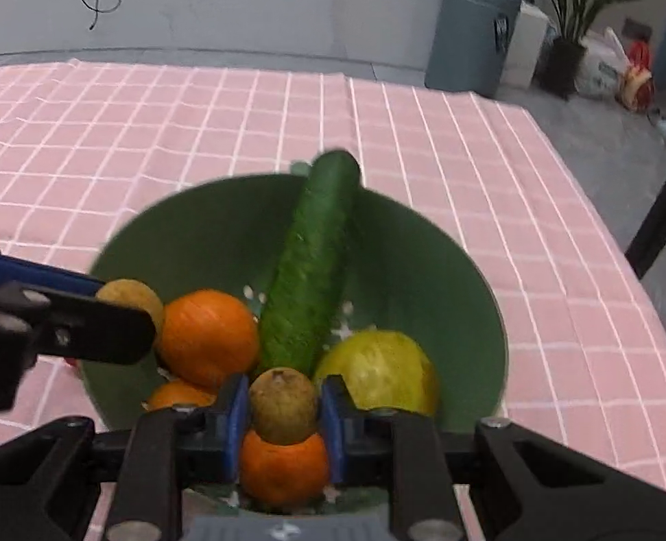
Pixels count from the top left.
Prompt: Camera distance of the green bowl at (438, 256), in meters? A rough figure will do. Format: JSON
Response: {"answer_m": 0.28}

Prompt: How much depth separates the cucumber at (308, 270) from point (57, 75), in meters? A rough figure will do. Format: JSON
Response: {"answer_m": 0.28}

Prompt: Is the yellow fruit at (383, 369) in excess of 0.3 metres from the lens? Format: JSON
Response: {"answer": false}

Prompt: Pick the nearer of point (437, 5) and point (442, 411). Format: JSON
Response: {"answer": "point (442, 411)"}

Prompt: What depth does the camera see point (504, 492) at, in meters? A rough figure will do. Format: JSON
Response: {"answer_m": 0.07}

Prompt: Determine the distance from the yellow fruit at (383, 369) to point (504, 492). (in meters) A rough figure will do. Format: JSON
Response: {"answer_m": 0.16}

